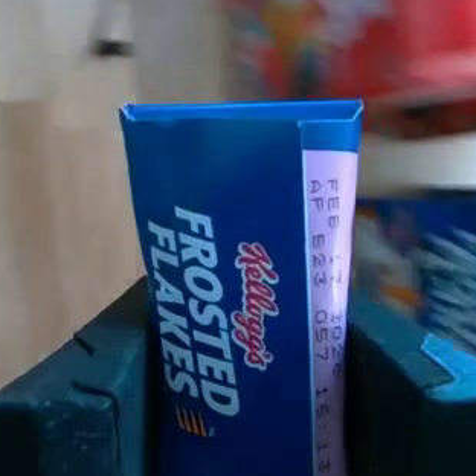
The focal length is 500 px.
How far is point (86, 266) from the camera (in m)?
0.36
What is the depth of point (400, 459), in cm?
6.5
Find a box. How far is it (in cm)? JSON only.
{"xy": [243, 167], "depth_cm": 6.4}
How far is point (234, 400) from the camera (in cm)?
7.3
